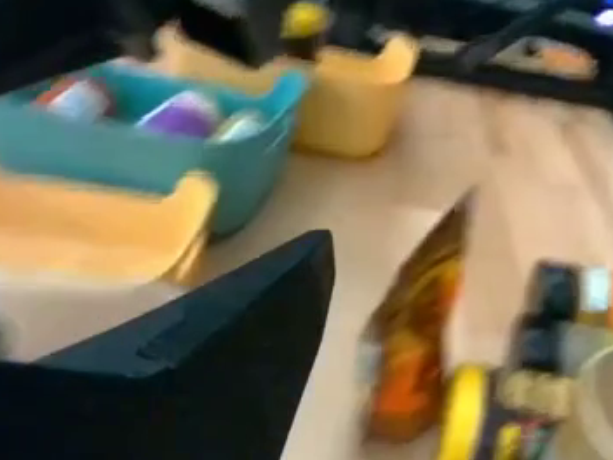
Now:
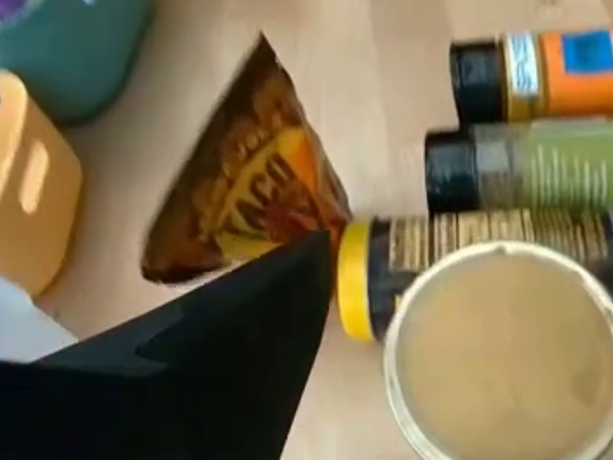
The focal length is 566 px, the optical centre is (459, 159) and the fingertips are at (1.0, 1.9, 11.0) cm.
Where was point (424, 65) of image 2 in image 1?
[496, 281]
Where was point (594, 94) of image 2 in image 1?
out of view
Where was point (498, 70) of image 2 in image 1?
[573, 290]
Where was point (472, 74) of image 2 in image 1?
[556, 284]
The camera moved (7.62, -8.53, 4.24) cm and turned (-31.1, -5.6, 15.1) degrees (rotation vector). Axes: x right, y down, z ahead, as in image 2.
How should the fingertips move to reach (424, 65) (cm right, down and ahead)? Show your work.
In image 1: (496, 281)
Lens distortion: small
Corrected for the turn = (496, 281) rotated by (31.1, 5.6, -15.1) degrees = (545, -55)
Shift in x = 545 - 424 = 121 px
Pixels from centre = 545 - 459 = 86 px
Depth = (focal length · move right - pixels from centre · move ahead) / shift = (566 · 7.62 - 86 · 4.24) / 121 = (4312.92 - 364.64) / 121 = 3948.28 / 121 = 32.6 cm
Right of the camera = (x - centre x) · depth / focal length = (424 - 459) · 32.6 / 566 = -2.0 cm
Down from the camera = (y - centre y) · depth / focal length = (65 - 159) · 32.6 / 566 = -5.4 cm
Offset = (right, down, depth) - fingertips = (-2.0, -5.4, 32.6) - (1.0, 1.9, 11.0) = (-3.0, -7.3, 21.6) cm
Is that point where the fingertips would close? no
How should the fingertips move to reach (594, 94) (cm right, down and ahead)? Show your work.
In image 1: out of view, so can't triangulate
Depth ≈ 26.5 cm
Right of the camera = (x - centre x) · depth / focal length = (594 - 459) · 26.5 / 566 = 6.3 cm
Down from the camera = (y - centre y) · depth / focal length = (94 - 159) · 26.5 / 566 = -3.0 cm
Offset = (right, down, depth) - fingertips = (6.3, -3.0, 26.5) - (1.0, 1.9, 11.0) = (5.3, -4.9, 15.5) cm
Is that point where the fingertips would close? no
